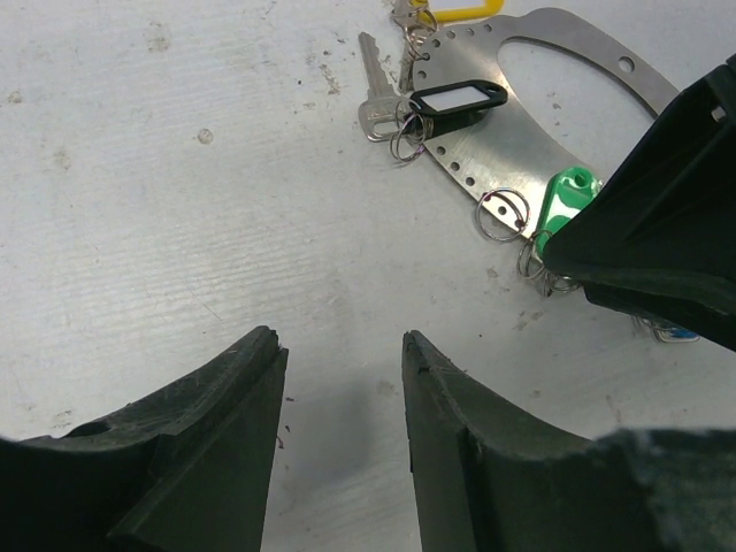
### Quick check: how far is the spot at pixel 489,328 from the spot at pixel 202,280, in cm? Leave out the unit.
12.5

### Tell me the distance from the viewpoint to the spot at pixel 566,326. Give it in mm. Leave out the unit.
229

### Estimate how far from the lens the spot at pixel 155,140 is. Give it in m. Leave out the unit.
0.208

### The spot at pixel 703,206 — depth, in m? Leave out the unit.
0.140

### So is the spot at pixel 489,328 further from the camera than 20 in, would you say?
No.

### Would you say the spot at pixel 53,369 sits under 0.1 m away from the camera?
No.

